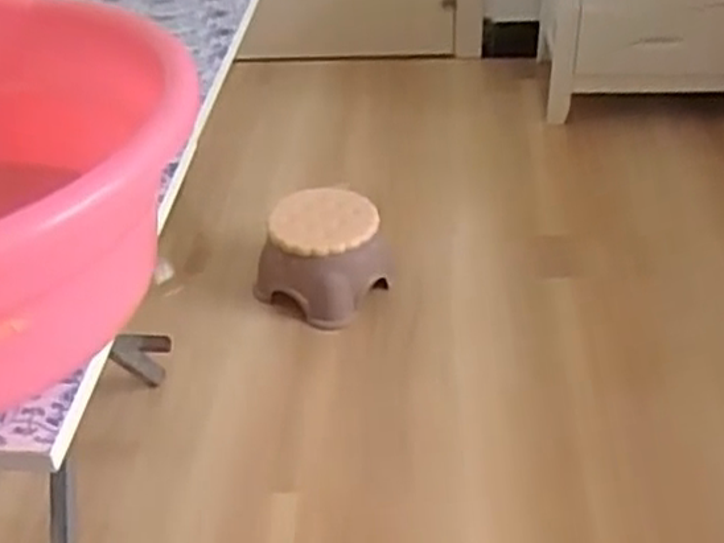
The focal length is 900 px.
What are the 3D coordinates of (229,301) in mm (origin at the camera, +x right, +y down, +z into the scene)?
(-231, 53, 1552)

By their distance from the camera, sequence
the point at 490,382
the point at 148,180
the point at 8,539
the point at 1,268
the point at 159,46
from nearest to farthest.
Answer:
the point at 1,268, the point at 148,180, the point at 159,46, the point at 490,382, the point at 8,539

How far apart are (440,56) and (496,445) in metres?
1.154

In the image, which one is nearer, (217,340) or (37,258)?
(37,258)

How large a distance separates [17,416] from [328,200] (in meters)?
1.024

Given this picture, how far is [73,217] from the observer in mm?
460

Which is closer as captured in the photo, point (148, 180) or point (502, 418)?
point (148, 180)

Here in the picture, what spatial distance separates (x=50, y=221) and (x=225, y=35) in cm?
64.2

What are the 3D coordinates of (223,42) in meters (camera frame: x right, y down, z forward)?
(-0.158, -0.260, 1.016)

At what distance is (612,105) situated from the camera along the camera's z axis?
6.420 feet

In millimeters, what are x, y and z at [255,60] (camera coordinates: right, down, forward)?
(-286, -565, 2392)

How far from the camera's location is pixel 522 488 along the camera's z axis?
1517mm

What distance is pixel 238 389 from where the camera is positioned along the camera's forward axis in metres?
1.561

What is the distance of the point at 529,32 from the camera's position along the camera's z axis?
2.160 meters

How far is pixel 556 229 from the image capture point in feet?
5.674

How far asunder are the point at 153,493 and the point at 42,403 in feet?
3.524

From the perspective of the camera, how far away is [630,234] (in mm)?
1731

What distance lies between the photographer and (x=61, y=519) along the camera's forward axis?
39.50 inches

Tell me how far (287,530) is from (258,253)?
0.482m

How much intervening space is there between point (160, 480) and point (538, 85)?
52.96 inches

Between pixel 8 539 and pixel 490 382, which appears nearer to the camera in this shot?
pixel 490 382

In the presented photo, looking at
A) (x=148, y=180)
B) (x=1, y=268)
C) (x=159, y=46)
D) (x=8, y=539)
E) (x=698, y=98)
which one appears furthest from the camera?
(x=698, y=98)

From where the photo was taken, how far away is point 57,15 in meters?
0.691
